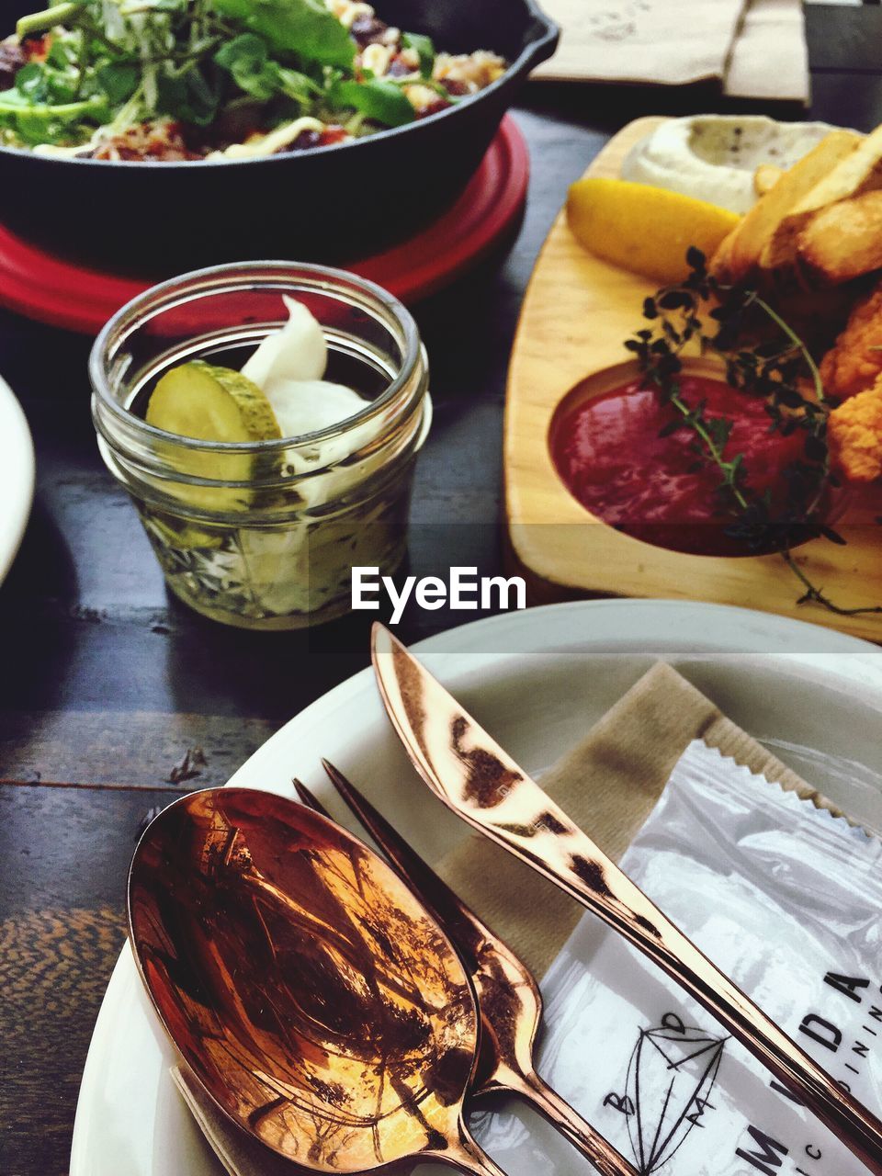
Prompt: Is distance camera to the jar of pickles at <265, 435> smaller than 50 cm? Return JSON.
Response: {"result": true}

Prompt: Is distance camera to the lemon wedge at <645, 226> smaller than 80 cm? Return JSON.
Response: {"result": true}

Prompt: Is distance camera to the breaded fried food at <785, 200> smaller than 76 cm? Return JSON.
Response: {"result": true}

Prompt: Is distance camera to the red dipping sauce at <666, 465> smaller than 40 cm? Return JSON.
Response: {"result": true}

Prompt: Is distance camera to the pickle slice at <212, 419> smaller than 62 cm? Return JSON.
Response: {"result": true}

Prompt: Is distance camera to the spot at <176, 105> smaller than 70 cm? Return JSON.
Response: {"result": true}

